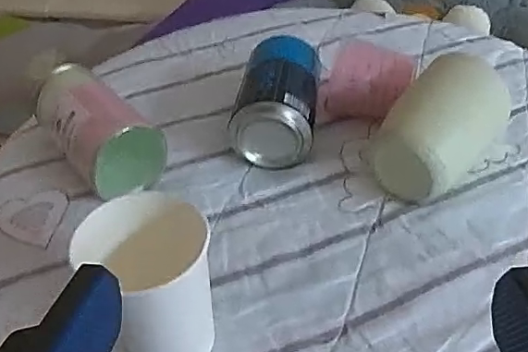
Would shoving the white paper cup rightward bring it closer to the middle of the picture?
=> Yes.
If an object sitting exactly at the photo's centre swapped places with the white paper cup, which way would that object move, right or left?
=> Left.
